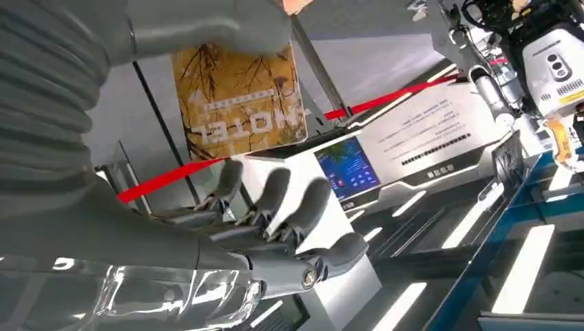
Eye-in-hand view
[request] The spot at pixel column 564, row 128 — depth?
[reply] approx. 142 centimetres
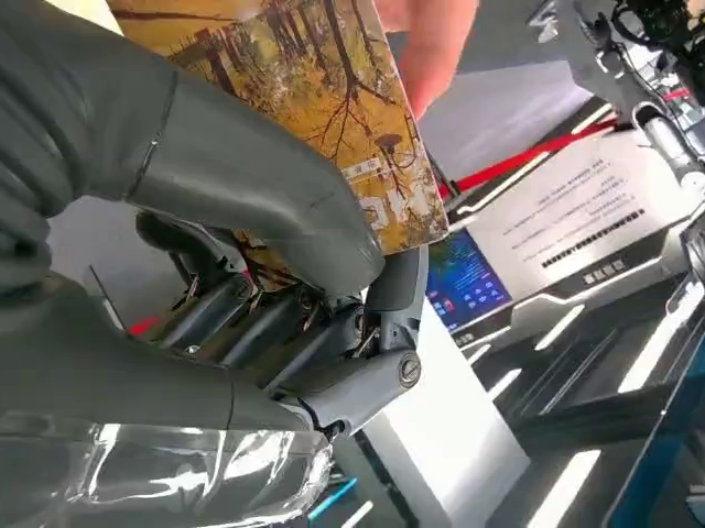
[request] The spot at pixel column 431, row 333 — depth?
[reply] approx. 394 centimetres
